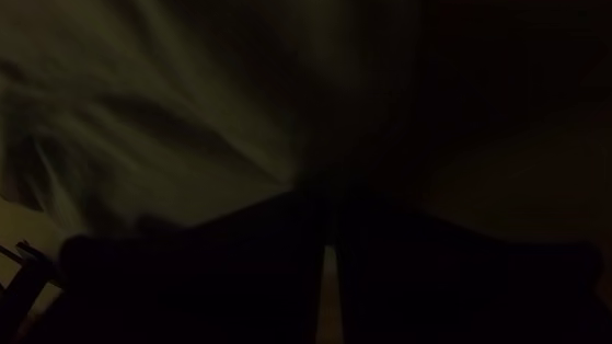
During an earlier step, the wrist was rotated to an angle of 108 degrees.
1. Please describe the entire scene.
The scene is very dimly lit, and much of the right side is nearly black. Pale, greyish-olive material with soft folds, apparently fabric, fills much of the upper left. The dark jaws of a gripper extend across the lower part of the view, and a small lighter area with a dark object is visible at the lower left edge.
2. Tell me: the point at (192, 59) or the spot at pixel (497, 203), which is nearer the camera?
The closer one is the point at (192, 59).
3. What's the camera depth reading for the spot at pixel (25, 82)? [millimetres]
Looks like 128 millimeters.
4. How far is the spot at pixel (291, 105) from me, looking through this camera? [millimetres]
The spot at pixel (291, 105) sits about 92 millimeters away.
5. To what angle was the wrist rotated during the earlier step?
108 degrees
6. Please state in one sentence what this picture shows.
The picture shows a very dark, close view of what appears to be wrinkled, greyish fabric beyond the black silhouette of a gripper.
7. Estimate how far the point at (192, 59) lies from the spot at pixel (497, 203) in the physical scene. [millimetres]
I'd say 112 millimeters.
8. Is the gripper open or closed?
Closed, or very nearly so
